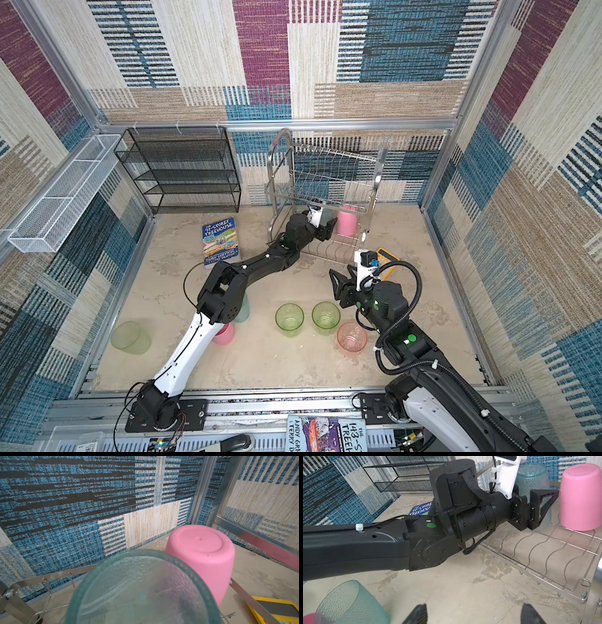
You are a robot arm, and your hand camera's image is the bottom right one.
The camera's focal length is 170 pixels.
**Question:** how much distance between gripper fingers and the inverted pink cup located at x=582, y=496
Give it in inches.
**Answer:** 11.6

